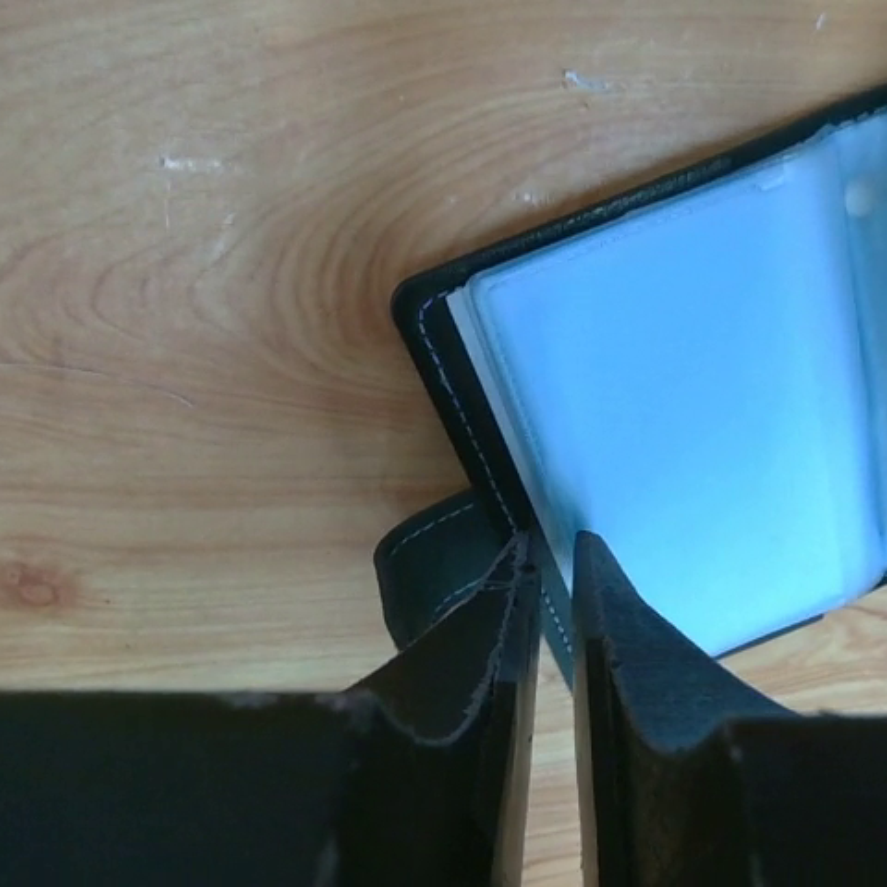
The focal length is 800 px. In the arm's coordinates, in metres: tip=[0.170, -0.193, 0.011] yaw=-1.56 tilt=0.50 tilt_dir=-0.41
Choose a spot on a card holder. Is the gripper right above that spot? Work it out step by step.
Card holder: pixel (854, 355)
Where the gripper would land: (546, 527)
Gap right in the picture: about 0.054 m
Gap up in the picture: about 0.034 m
Picture right, in the arm's axes = (cos(yaw), sin(yaw)) = (cos(-1.56), sin(-1.56)) = (0.011, -1.000)
Picture up, in the arm's axes = (-sin(yaw), cos(yaw)) = (1.000, 0.011)
Move = gap right * picture right + gap up * picture up = 0.054 * (0.011, -1.000) + 0.034 * (1.000, 0.011) = (0.035, -0.054) m
Goal = tip + move = (0.170, -0.193) + (0.035, -0.054) = (0.205, -0.247) m
Length of the move = sqrt(0.035^2 + (-0.054)^2) = 0.064 m
Lined up (within 0.02 m)? 0.064 >= 0.02, so no
